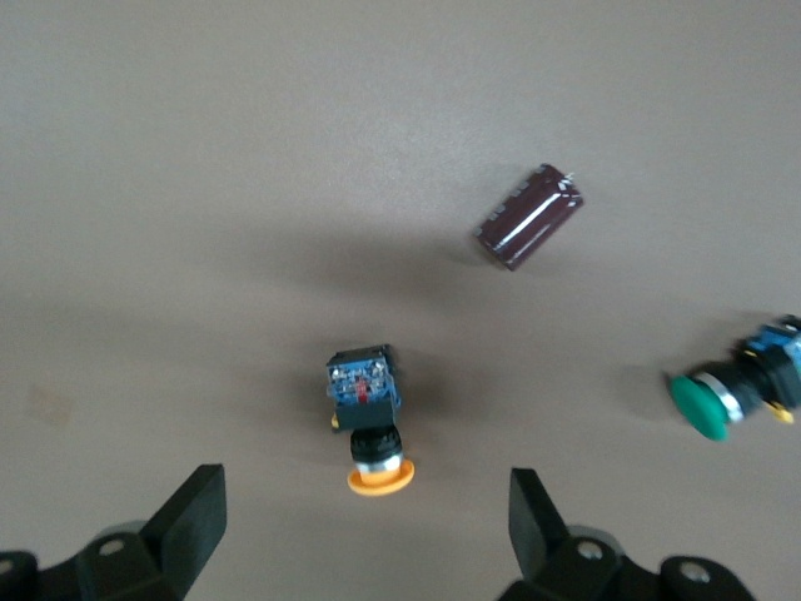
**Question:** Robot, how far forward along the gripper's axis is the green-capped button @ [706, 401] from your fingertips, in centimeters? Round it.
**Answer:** 9 cm

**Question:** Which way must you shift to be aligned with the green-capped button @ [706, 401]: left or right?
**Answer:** right

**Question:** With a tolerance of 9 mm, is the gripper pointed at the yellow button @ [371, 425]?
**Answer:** no

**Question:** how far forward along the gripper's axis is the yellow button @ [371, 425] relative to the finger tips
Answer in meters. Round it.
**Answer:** 0.10 m

